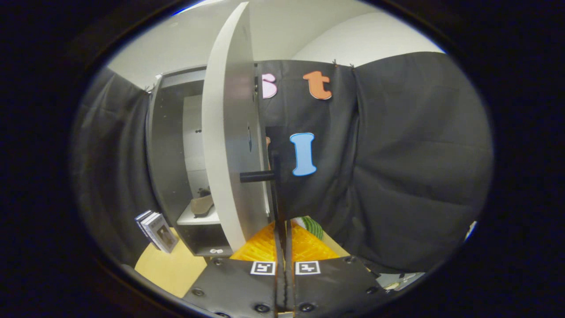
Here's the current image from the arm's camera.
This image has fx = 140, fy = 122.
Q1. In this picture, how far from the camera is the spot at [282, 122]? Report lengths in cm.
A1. I'd estimate 87.6 centimetres.

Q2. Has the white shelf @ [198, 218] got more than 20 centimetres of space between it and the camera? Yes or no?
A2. Yes

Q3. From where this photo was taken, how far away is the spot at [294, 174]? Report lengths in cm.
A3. I'd say 95.5 centimetres.

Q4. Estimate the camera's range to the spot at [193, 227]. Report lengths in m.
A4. It's roughly 0.498 metres from the lens.

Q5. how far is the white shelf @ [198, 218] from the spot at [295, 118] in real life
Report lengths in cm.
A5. That's roughly 81.7 centimetres.

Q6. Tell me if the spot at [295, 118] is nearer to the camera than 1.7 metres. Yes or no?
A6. Yes

